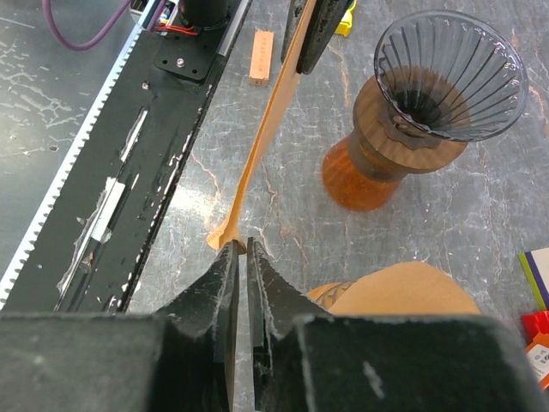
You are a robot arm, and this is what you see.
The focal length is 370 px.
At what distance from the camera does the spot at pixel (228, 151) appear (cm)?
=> 44.6
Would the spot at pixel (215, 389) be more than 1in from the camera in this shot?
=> yes
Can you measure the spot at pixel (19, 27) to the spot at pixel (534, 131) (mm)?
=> 687
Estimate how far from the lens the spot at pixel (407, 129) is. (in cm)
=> 29.1
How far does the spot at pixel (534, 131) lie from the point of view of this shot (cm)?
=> 50.9
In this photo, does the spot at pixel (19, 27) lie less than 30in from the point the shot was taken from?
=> yes
